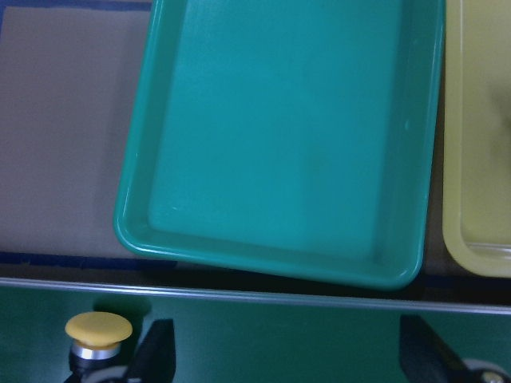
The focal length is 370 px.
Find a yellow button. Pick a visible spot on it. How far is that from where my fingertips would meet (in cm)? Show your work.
Where the fingertips would meet: at (284, 325), depth ~ 16.0 cm
Yellow button: at (97, 329), depth ~ 24.6 cm
Ahead = object depth - fingertip depth = 24.6 - 16.0 = 8.6 cm
Right of the fingertips ~ -11.8 cm
Down from the fingertips ~ 3.4 cm
Total distance = sqrt(ahead**2 + right**2 + down**2) = sqrt(8.6**2 + (-11.8)**2 + 3.4**2) = 15.0 cm
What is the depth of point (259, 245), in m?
0.32
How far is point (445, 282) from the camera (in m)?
0.32
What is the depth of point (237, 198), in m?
0.33
